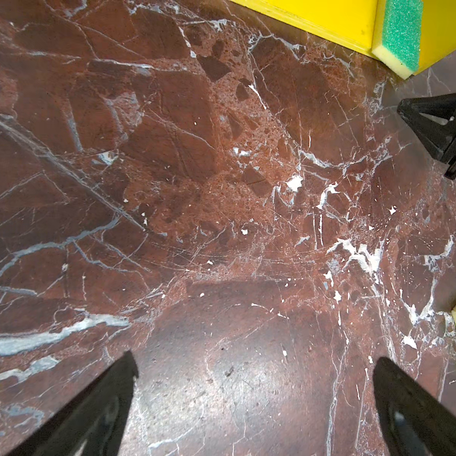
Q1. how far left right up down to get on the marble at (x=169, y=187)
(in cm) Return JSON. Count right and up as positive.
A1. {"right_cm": -6.8, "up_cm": 2.0}

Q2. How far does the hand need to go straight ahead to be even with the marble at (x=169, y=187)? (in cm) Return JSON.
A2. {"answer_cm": 14.0}

